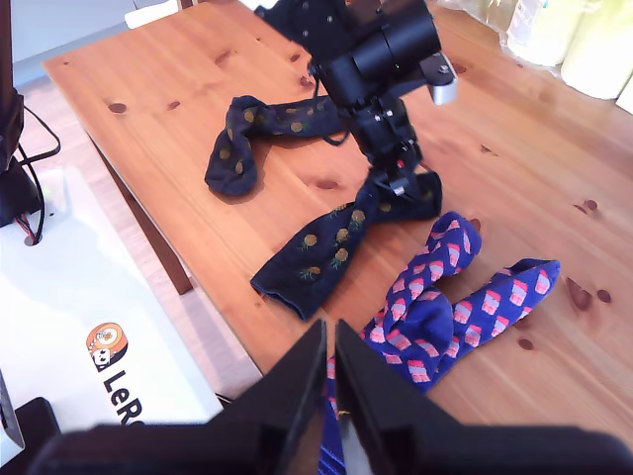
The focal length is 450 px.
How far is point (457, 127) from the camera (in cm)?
64.0
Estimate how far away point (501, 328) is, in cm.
43.7
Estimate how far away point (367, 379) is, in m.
0.09
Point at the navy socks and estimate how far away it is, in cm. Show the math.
Position in the image: (258, 130)
Opposite edges: (208, 165), (320, 96)
Apparent span = sqrt((320 - 208)^2 + (165 - 96)^2) = 132 px
Actual span: about 18.7 cm
Distance = focal length * actual span / apparent span = 450 * 18.7 / 132 = 63.8 cm
